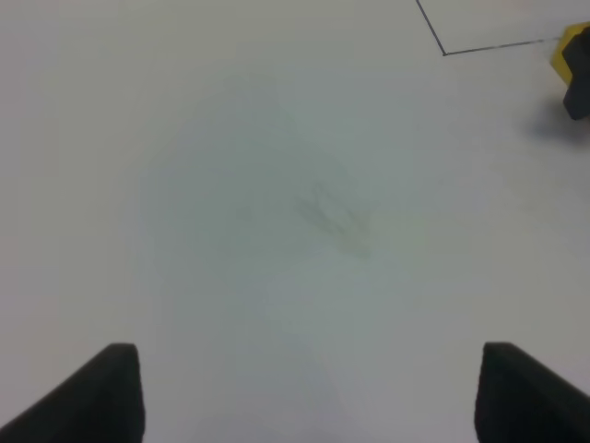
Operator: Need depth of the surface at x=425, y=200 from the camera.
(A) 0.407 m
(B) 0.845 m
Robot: A
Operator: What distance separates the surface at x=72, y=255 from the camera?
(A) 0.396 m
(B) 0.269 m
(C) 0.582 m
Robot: A
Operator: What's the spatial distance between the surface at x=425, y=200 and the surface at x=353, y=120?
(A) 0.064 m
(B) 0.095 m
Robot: B
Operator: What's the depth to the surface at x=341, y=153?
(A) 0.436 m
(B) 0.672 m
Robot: A
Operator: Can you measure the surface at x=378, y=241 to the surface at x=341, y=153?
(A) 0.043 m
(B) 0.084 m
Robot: B
